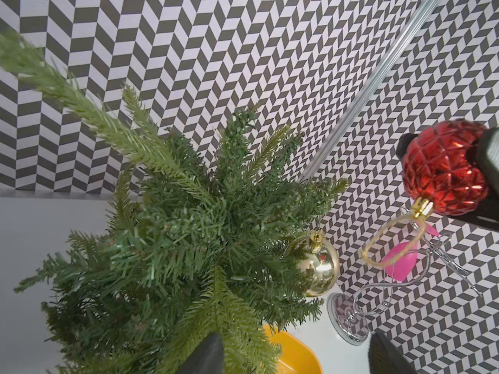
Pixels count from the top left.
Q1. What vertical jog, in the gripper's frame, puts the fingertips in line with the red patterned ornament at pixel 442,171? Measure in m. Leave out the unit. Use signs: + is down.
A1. -0.041

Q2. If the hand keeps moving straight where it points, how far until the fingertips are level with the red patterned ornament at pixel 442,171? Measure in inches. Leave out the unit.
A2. 2.5

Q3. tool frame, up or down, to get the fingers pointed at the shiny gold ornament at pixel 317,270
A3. down

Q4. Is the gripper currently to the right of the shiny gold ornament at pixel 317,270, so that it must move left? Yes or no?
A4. No.

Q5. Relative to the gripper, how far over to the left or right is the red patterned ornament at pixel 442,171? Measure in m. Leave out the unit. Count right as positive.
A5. 0.094

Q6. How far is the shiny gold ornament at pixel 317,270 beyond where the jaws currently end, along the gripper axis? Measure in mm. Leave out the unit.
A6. 103

